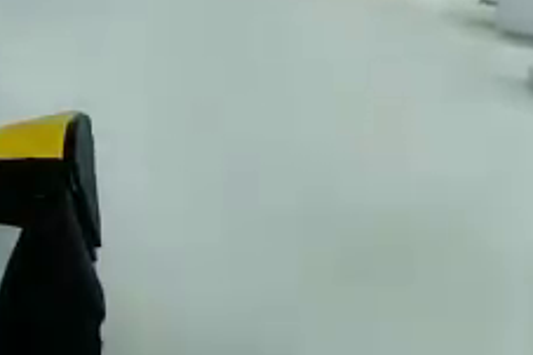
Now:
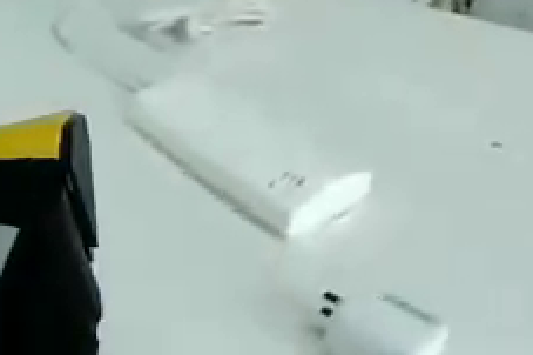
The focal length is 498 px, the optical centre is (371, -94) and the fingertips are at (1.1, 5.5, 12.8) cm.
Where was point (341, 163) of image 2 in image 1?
out of view
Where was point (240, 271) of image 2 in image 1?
[391, 7]
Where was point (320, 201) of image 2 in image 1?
out of view
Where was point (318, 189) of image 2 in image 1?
out of view
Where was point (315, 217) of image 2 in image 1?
out of view
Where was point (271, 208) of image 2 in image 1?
out of view
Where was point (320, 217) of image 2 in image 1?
out of view
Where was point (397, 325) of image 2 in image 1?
out of view
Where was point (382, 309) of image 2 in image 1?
out of view
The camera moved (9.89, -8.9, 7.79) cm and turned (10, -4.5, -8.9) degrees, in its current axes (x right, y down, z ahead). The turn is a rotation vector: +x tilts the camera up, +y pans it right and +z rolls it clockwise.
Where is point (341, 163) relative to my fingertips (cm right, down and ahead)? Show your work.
In image 1: out of view, so can't triangulate
Estimated depth ≈ 33.1 cm
Right of the camera ≈ -2.2 cm
Down from the camera ≈ 18.8 cm
From the fingertips = (right, down, depth) − fingertips = (-2.2, 18.8, 33.1) − (1.1, 5.5, 12.8) = (-3.3, 13.3, 20.3) cm
Would closing now pinch that exact spot? no
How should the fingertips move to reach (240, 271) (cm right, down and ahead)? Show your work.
In image 1: (391, 7)
Lens distortion: too large to triangulate
Estimated depth ≈ 22.6 cm
Right of the camera ≈ -7.7 cm
Down from the camera ≈ 21.3 cm
From the fingertips = (right, down, depth) − fingertips = (-7.7, 21.3, 22.6) − (1.1, 5.5, 12.8) = (-8.8, 15.8, 9.8) cm
Would closing now pinch that exact spot? no
